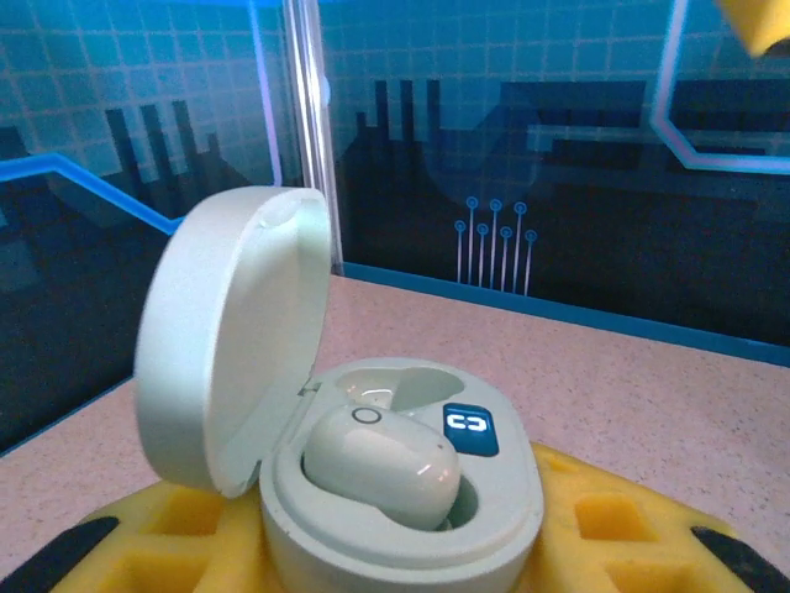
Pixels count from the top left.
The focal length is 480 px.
Query: To give the case lid more sideways clearance from the seated earbud at pixel (368, 454), which way should the case lid be slid in the image, left or right?
Result: Left.
Query: If the case lid rolls and bumps the seated earbud at pixel (368, 454), does the seated earbud at pixel (368, 454) get pushed right or left as the camera sees it?
Result: Right.
